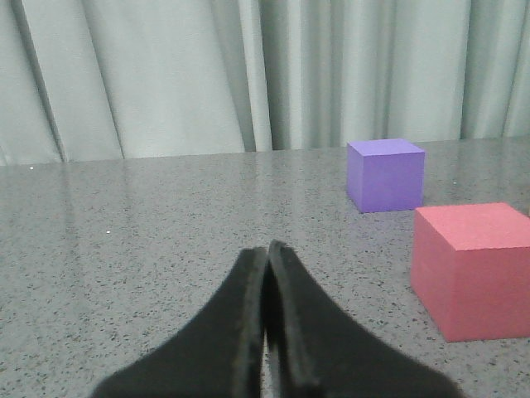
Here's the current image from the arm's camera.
Operator: Does the purple cube at pixel [385, 174] surpass 0.1m in width?
Robot: no
Operator: What's farther from the viewpoint: the pinkish-red cube at pixel [476, 269] or the purple cube at pixel [385, 174]?
Robot: That would be the purple cube.
